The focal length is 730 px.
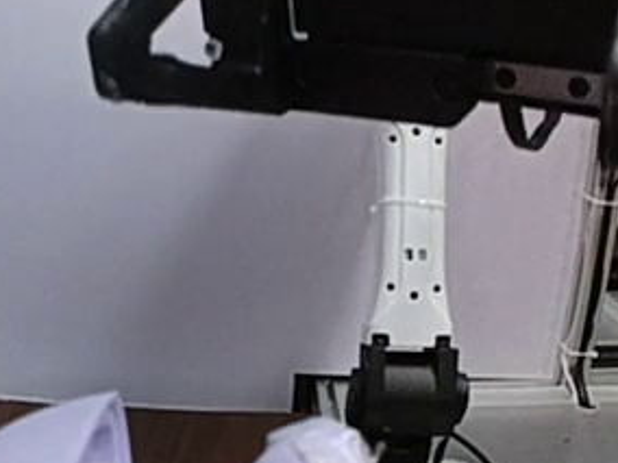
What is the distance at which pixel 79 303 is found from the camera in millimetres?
743

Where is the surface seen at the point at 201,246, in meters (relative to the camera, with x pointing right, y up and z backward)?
(-0.109, -0.015, -0.737)

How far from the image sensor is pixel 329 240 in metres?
0.746

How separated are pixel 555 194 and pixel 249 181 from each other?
325 millimetres

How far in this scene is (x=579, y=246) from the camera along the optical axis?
0.762m

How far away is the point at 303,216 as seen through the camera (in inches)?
29.03

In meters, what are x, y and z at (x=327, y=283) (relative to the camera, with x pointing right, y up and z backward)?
(0.019, -0.054, -0.757)

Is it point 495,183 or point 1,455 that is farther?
point 495,183

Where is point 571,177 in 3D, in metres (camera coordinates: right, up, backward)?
(0.280, 0.058, -0.747)

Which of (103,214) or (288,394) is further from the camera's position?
(288,394)

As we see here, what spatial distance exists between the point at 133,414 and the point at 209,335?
11.7 cm

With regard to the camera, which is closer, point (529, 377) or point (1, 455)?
point (1, 455)

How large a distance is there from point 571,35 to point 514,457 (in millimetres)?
567

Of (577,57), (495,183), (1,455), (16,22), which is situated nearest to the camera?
(1,455)

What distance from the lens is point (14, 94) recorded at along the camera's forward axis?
683 mm

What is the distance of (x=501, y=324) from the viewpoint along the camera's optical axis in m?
0.788

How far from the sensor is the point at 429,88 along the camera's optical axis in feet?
0.599

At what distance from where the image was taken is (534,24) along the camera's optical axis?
168 mm

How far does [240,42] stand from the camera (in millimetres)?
184

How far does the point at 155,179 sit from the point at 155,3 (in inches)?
23.18

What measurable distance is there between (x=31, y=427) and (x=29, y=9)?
2.240 ft

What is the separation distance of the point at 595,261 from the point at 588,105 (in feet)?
2.077

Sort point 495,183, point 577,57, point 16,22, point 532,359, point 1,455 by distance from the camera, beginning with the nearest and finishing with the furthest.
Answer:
point 1,455 < point 577,57 < point 16,22 < point 495,183 < point 532,359
